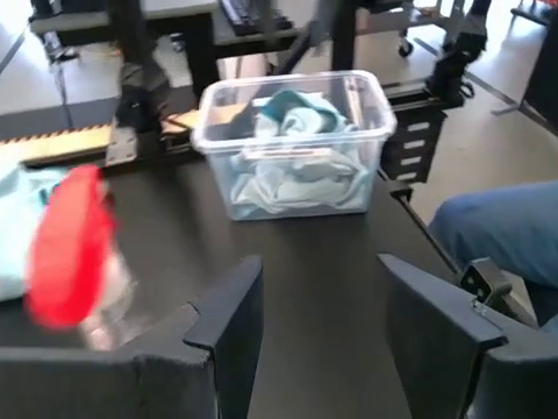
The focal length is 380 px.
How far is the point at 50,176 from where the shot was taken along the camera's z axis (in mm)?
629

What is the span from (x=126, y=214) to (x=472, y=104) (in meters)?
2.527

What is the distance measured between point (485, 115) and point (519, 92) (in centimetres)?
49.4

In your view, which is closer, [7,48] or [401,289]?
[401,289]

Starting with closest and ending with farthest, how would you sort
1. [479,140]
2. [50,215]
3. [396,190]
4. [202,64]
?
[50,215]
[396,190]
[202,64]
[479,140]

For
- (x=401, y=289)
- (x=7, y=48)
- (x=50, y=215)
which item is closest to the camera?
(x=401, y=289)

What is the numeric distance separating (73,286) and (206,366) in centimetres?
14.9

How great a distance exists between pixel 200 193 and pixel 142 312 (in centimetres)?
22.8

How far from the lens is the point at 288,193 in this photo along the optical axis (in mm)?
534

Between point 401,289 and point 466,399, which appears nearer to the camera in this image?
point 466,399

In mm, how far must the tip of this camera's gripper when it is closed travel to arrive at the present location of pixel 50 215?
156

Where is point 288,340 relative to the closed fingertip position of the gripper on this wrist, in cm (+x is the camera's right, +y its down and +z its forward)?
(-0.1, 12.8, 31.5)

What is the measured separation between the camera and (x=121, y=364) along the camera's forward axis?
0.035 metres

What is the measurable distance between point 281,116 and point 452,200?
0.584 metres

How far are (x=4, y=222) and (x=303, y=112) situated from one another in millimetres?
446

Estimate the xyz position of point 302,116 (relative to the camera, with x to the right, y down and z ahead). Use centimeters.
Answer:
(3.5, -13.6, 55.6)

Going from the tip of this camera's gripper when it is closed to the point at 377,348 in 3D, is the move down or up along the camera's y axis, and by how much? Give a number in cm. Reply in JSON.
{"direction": "down", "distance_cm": 13.2}

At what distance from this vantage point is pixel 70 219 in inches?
7.54

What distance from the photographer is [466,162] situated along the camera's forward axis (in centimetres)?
199.4

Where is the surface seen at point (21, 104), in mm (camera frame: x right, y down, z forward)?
(-2000, -817, 2941)

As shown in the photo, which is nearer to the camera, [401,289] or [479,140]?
[401,289]

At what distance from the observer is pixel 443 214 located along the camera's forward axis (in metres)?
0.962

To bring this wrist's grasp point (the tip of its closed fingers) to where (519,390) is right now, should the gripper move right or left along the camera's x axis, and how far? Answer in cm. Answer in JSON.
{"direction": "right", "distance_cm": 2.0}

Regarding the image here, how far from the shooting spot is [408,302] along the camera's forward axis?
0.268 feet

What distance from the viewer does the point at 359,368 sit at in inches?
15.54

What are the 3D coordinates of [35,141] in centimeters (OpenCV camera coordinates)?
(-49.2, -13.8, 76.6)

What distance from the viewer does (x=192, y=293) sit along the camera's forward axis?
0.480m
